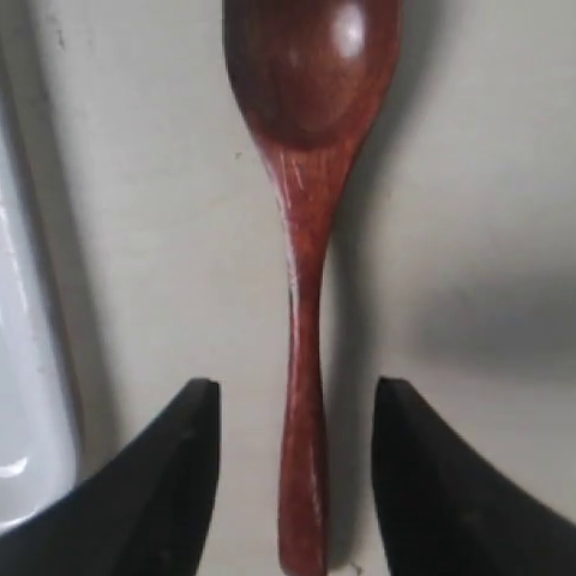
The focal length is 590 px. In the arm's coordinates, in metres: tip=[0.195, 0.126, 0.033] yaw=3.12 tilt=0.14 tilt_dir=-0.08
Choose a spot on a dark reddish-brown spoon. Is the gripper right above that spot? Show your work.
Dark reddish-brown spoon: pixel (306, 240)
Where the gripper would land: (315, 351)
Gap right in the image ≈ -0.003 m
Gap up in the image ≈ 0.028 m
Image right, in the arm's axes = (cos(yaw), sin(yaw)) = (cos(3.12), sin(3.12)) = (-1.000, 0.022)
Image up, in the arm's axes = (-sin(yaw), cos(yaw)) = (-0.022, -1.000)
Move = gap right × image right + gap up × image up = -0.003 × (-1.000, 0.022) + 0.028 × (-0.022, -1.000) = (0.002, -0.028) m
Target = tip + move = (0.195, 0.126) + (0.002, -0.028) = (0.197, 0.098) m
Length of the move = √(0.002² + (-0.028)²) = 0.028 m
Lined up (within 0.02 m)? 0.028 ≥ 0.02, so no
